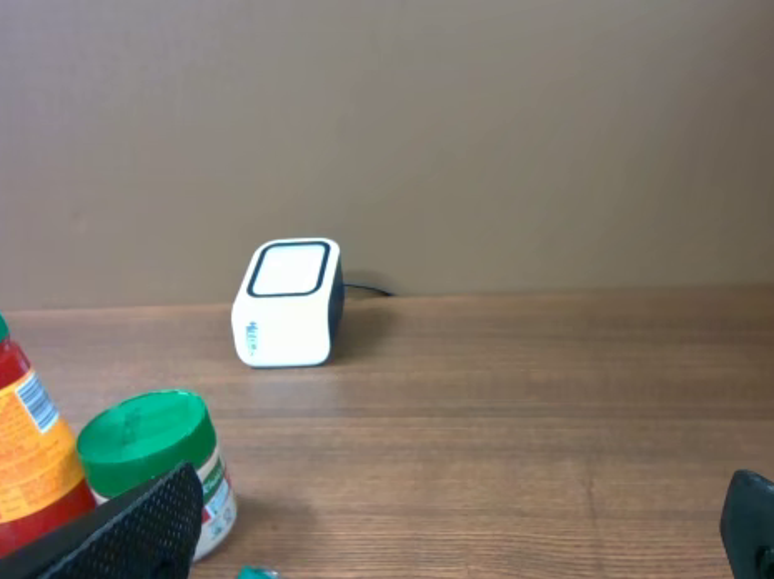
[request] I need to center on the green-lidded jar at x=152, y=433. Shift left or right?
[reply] Left
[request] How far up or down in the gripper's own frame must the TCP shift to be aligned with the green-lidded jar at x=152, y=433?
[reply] Down by 4.5 inches
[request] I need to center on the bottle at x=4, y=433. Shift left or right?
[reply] Left
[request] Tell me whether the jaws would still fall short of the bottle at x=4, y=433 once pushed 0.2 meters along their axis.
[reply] No
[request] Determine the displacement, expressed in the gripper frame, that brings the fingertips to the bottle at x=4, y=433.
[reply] Left by 9.2 inches, down by 4.1 inches, forward by 5.7 inches
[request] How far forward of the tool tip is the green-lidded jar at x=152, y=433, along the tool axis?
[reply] 6.3 inches
